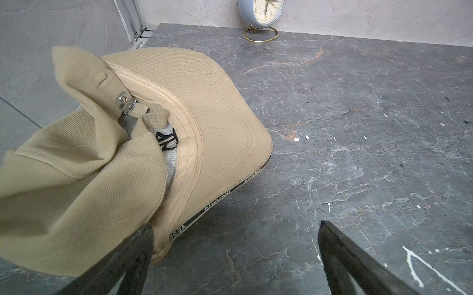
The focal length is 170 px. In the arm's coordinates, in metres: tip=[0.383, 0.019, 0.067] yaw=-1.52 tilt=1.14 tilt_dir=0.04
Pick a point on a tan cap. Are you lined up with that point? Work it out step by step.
Tan cap: pixel (84, 179)
Spot straight below the gripper: (234, 249)
Error right in the picture ~ -0.111 m
Error up in the picture ~ 0.038 m
Picture right, in the arm's axes = (cos(yaw), sin(yaw)) = (cos(-1.52), sin(-1.52)) = (0.051, -0.999)
Picture up, in the arm's axes = (-sin(yaw), cos(yaw)) = (0.999, 0.051)
Move = error right * picture right + error up * picture up = -0.111 * (0.051, -0.999) + 0.038 * (0.999, 0.051) = (0.032, 0.113) m
Target = tip + move = (0.383, 0.019) + (0.032, 0.113) = (0.415, 0.132) m
Length of the move = sqrt(0.032**2 + 0.113**2) = 0.117 m
Lined up (within 0.02 m)? 0.117 >= 0.02, so no
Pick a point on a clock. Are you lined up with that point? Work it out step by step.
Clock: pixel (260, 12)
Spot straight below the gripper: (234, 249)
Error right in the picture ~ 0.050 m
Error up in the picture ~ 0.340 m
Picture right, in the arm's axes = (cos(yaw), sin(yaw)) = (cos(-1.52), sin(-1.52)) = (0.051, -0.999)
Picture up, in the arm's axes = (-sin(yaw), cos(yaw)) = (0.999, 0.051)
Move = error right * picture right + error up * picture up = 0.050 * (0.051, -0.999) + 0.340 * (0.999, 0.051) = (0.342, -0.033) m
Target = tip + move = (0.383, 0.019) + (0.342, -0.033) = (0.725, -0.014) m
Length of the move = sqrt(0.342**2 + (-0.033)**2) = 0.344 m
Lined up (within 0.02 m)? 0.344 >= 0.02, so no
